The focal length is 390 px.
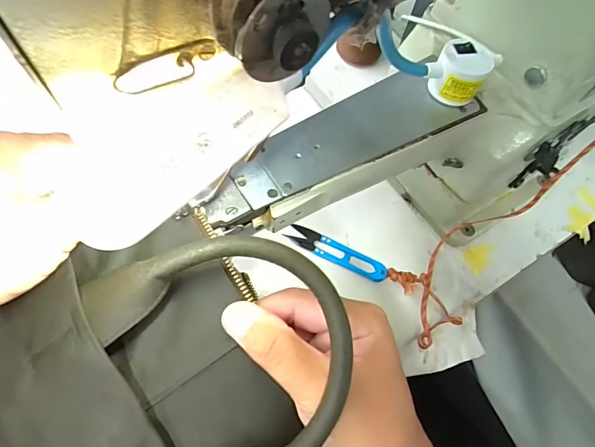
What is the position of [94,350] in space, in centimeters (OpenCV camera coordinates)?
(-9.8, 6.2, 19.1)

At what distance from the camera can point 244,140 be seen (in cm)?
12.7

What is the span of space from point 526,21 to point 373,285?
23.3 cm

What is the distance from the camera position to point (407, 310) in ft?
1.159

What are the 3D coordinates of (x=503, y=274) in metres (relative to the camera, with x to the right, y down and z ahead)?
(0.209, 0.051, 0.399)

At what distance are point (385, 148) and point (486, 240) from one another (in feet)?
0.689

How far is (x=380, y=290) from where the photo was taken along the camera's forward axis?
1.183 feet

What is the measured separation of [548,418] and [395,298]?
1.610 ft

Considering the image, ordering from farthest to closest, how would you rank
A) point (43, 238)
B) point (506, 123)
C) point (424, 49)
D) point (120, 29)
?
point (424, 49)
point (506, 123)
point (43, 238)
point (120, 29)

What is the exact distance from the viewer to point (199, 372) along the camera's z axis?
7.91 inches

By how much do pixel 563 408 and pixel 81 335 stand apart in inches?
27.17

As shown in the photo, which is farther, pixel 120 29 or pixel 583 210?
pixel 583 210

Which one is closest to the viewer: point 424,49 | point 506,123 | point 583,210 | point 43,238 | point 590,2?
point 43,238

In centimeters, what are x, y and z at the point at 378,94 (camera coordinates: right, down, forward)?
(6.0, -9.5, 29.0)

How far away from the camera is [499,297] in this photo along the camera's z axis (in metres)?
0.628

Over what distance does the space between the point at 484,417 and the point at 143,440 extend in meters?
0.419

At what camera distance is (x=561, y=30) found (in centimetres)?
25.5

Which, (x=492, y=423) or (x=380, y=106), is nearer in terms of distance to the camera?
(x=380, y=106)

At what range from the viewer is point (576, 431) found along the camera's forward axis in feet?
1.964

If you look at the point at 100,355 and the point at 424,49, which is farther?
the point at 424,49

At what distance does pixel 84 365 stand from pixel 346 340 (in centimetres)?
12.7

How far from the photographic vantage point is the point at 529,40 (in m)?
0.272

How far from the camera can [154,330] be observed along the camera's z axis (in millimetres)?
205
